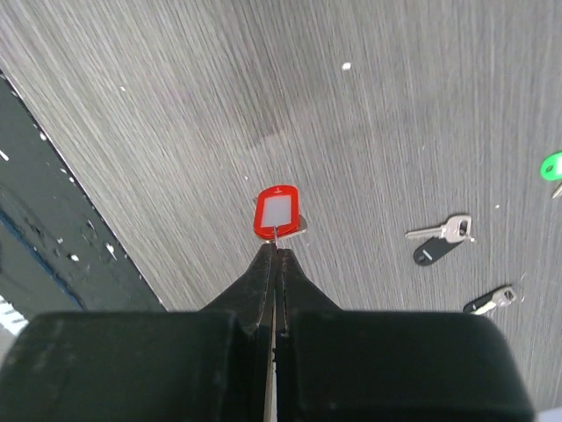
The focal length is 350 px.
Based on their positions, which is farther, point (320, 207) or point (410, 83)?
point (320, 207)

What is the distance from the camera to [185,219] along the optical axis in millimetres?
251

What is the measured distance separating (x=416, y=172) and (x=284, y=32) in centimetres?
13.5

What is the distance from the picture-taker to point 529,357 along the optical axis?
15.35 inches

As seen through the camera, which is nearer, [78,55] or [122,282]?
[78,55]

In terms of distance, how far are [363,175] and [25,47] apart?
218mm

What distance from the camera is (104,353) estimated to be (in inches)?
1.25

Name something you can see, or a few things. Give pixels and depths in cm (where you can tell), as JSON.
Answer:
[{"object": "red key", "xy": [277, 211], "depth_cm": 16.7}, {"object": "green key", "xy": [551, 165]}, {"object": "black key", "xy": [436, 240], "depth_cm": 28.4}]

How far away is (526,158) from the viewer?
10.08 inches

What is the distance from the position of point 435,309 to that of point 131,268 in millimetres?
278

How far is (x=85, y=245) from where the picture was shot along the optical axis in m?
0.253

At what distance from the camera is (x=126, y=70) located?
0.646 ft

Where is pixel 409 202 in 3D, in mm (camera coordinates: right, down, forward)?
(98, -6, 265)

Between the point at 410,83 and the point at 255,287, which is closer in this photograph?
the point at 255,287

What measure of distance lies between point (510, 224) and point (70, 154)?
0.338 m

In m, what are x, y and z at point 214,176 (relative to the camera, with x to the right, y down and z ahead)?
(-0.046, -0.024, 0.236)

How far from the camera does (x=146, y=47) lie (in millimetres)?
192

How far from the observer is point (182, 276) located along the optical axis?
27.7 centimetres
